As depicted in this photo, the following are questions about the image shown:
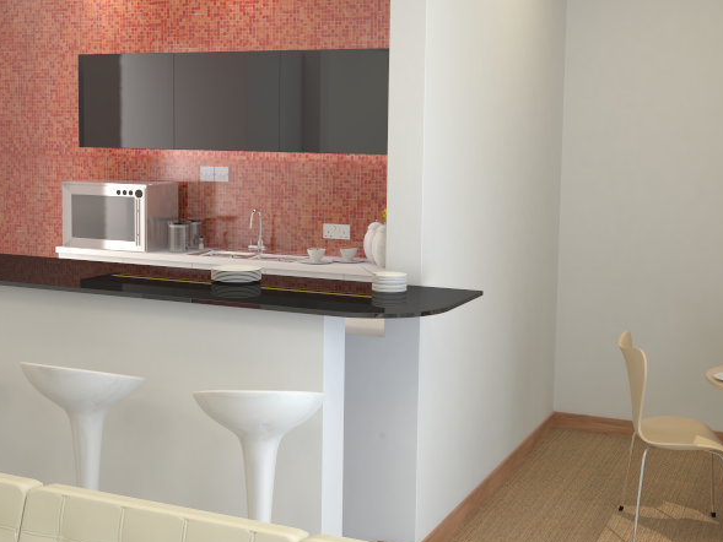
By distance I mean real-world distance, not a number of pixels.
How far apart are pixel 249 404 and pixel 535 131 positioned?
313cm

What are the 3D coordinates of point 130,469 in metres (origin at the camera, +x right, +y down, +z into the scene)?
(-0.94, 0.80, 4.41)

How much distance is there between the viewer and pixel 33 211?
27.4 feet

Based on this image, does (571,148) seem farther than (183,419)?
Yes

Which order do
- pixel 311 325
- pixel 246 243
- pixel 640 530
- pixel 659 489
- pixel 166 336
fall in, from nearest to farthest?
pixel 311 325, pixel 166 336, pixel 640 530, pixel 659 489, pixel 246 243

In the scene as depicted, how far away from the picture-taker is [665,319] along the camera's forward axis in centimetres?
657

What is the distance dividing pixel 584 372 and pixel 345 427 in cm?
255

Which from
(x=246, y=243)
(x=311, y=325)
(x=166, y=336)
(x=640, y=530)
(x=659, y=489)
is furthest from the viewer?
(x=246, y=243)

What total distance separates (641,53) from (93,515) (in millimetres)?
4783

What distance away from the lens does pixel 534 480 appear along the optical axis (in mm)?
5880

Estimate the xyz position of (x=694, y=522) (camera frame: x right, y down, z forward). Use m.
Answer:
(1.59, 1.20, 5.30)

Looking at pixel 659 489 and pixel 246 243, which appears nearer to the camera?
pixel 659 489

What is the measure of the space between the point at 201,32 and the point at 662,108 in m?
3.21

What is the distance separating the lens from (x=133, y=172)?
313 inches

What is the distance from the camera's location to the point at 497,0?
206 inches

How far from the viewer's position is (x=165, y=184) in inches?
298

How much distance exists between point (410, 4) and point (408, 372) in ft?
4.97

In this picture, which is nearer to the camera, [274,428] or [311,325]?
[274,428]

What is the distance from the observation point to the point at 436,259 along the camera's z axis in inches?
183

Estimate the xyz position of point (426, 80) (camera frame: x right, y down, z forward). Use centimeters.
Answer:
(26, -78, 440)

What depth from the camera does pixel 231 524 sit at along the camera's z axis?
258cm

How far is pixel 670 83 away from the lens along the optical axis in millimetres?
6396

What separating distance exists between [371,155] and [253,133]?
793 millimetres
